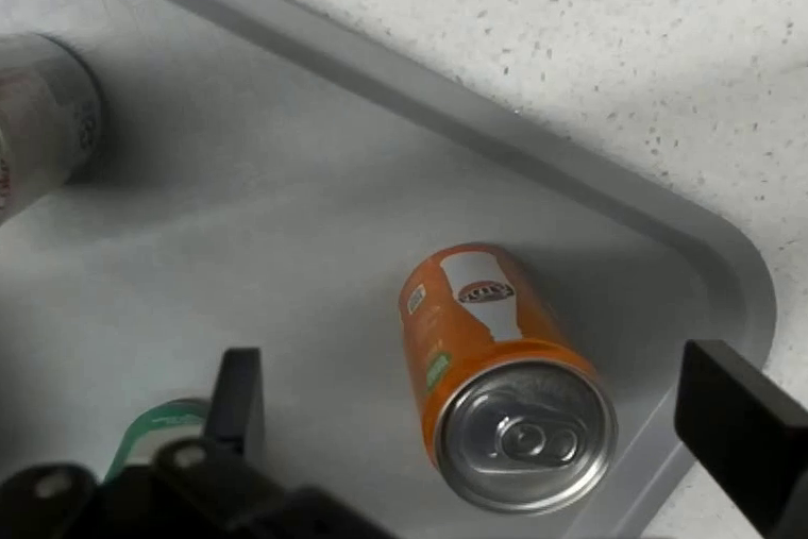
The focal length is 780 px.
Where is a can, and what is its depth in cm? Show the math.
Position in the image: (514, 404)
Edges: (423, 434), (563, 335)
Size in pixels = √((563 − 423)² + (434 − 335)²) = 171 px
True size ≈ 5.1 cm
Depth = focal length × true size ÷ size in pixels = 780 × 5.1 ÷ 171 = 23.3 cm
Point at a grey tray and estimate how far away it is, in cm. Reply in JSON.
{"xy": [305, 165], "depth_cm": 30.4}
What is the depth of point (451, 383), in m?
0.23
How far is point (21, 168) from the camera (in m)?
0.22
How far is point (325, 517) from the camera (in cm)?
9.2
